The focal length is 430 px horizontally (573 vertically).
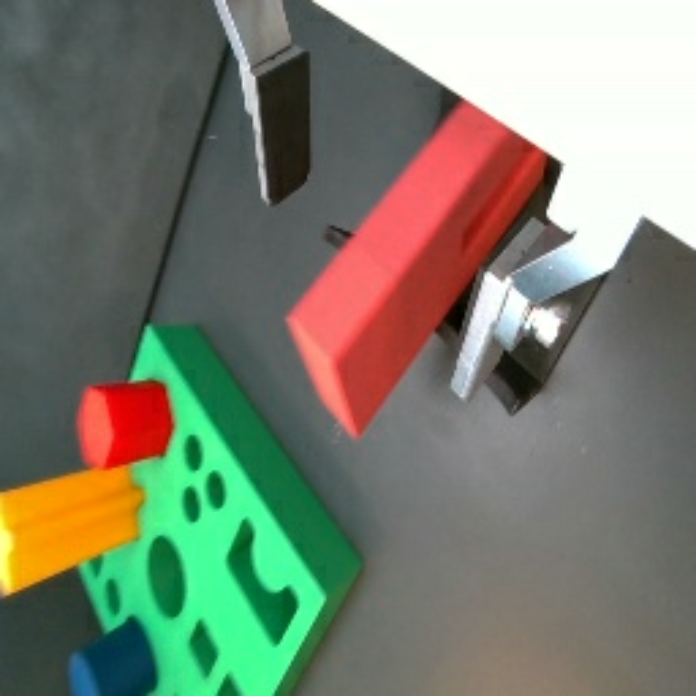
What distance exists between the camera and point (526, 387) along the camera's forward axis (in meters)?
0.213

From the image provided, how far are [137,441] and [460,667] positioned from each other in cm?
26.0

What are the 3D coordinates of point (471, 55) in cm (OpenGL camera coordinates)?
(2.3, 3.9, -7.5)

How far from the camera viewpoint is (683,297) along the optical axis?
0.687 feet

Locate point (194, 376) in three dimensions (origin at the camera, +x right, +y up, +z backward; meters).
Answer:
(-0.120, -0.016, -0.352)

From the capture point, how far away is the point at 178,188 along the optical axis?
400 millimetres

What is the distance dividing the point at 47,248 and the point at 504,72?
1.469 ft

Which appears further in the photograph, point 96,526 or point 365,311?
point 96,526

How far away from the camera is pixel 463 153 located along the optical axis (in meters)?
0.171

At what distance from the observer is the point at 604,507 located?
229mm

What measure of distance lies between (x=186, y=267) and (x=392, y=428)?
0.241 m

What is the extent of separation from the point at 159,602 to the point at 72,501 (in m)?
0.100

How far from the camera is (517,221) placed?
0.798 ft

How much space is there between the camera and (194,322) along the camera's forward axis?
1.334 ft

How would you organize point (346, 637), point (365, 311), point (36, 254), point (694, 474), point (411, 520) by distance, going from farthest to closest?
point (36, 254) > point (346, 637) > point (411, 520) > point (694, 474) > point (365, 311)

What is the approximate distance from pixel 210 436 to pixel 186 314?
12.7cm

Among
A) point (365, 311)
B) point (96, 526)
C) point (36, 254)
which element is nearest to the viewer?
point (365, 311)

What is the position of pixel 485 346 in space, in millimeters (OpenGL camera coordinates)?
(40, 1, -118)

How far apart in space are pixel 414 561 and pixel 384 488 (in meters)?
0.042

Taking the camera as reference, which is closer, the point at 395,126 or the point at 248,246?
the point at 395,126

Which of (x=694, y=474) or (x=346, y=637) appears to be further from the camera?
(x=346, y=637)

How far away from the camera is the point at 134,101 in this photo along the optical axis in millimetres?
368

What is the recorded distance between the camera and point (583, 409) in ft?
0.767
